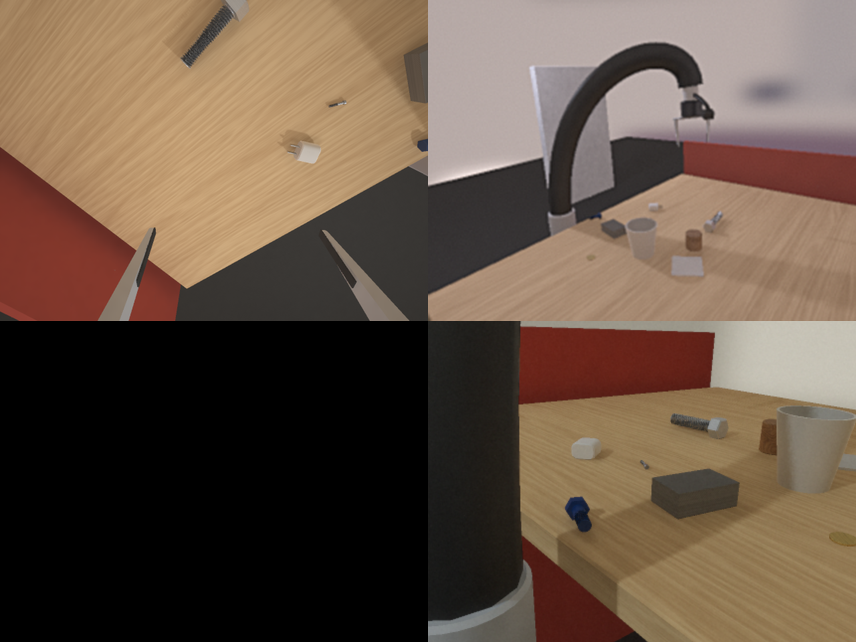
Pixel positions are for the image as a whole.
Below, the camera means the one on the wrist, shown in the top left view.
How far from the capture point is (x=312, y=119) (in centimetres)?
32.7

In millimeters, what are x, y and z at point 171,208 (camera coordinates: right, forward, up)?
(-83, 400, -94)

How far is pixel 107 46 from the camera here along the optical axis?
0.940 ft

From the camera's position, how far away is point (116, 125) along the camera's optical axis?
333mm

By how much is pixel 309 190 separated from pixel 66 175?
17.46 inches

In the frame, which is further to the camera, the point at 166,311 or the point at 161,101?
the point at 166,311

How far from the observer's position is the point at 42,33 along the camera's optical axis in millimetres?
281

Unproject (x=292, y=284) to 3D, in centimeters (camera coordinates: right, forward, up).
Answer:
(64.7, 169.5, -101.6)

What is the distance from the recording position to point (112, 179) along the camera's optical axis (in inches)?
14.73

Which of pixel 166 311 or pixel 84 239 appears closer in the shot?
pixel 84 239

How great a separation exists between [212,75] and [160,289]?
48.1cm

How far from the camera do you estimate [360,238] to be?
148.8cm

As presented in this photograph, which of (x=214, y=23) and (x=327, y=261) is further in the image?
(x=327, y=261)

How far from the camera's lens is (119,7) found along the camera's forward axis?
26.8 cm

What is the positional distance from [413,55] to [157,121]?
36.9 cm

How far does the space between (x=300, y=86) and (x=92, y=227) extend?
1.578ft

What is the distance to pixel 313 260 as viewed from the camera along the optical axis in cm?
157.9
